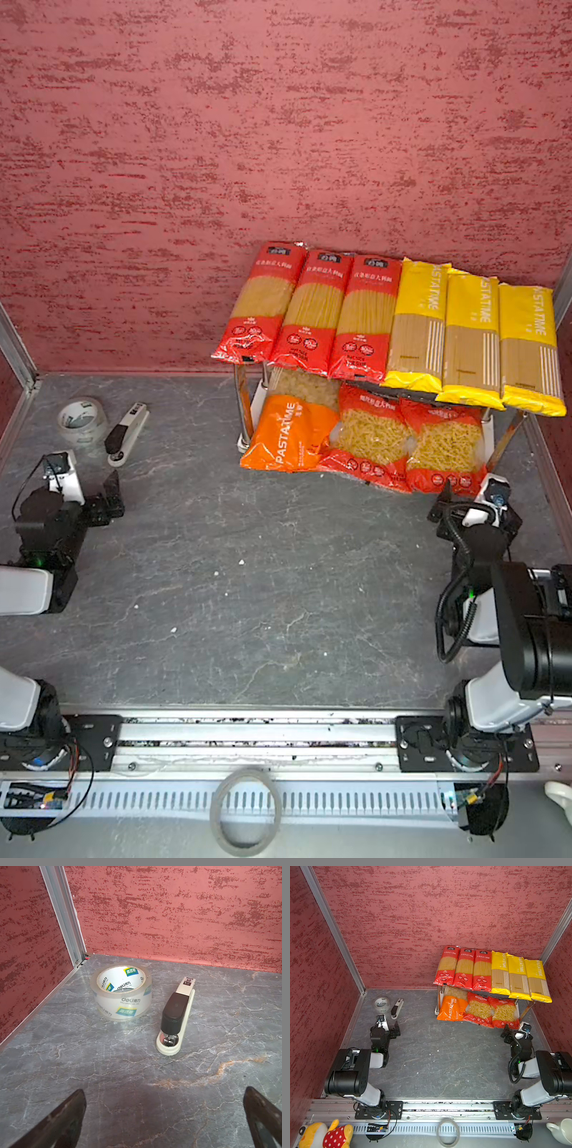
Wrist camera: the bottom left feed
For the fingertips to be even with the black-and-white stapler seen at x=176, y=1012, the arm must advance 0.12 meters.
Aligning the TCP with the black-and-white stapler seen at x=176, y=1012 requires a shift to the right.
